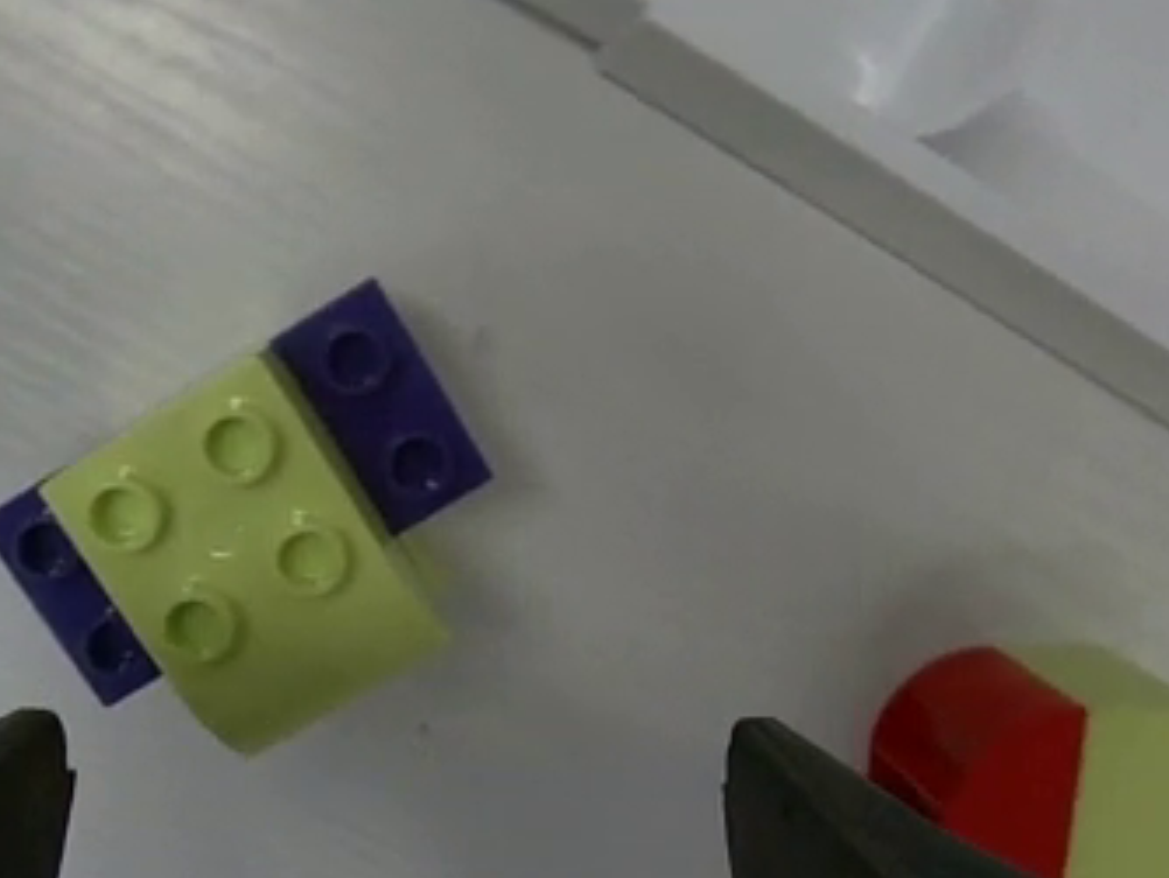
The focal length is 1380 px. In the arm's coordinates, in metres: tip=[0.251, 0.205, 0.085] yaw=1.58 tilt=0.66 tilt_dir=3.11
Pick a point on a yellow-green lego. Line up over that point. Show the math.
Yellow-green lego: pixel (222, 522)
Spot straight below the gripper: (393, 673)
Gap right in the picture: about -0.021 m
Gap up in the picture: about 0.020 m
Picture right, in the arm's axes = (cos(yaw), sin(yaw)) = (cos(1.58), sin(1.58)) = (-0.009, 1.000)
Picture up, in the arm's axes = (-sin(yaw), cos(yaw)) = (-1.000, -0.009)
Move = gap right * picture right + gap up * picture up = -0.021 * (-0.009, 1.000) + 0.020 * (-1.000, -0.009) = (-0.020, -0.021) m
New position = tip + move = (0.251, 0.205) + (-0.020, -0.021) = (0.231, 0.184) m
Length of the move = sqrt((-0.020)^2 + (-0.021)^2) = 0.029 m
Lined up to begin with (within 0.02 m)? 0.029 >= 0.02, so no
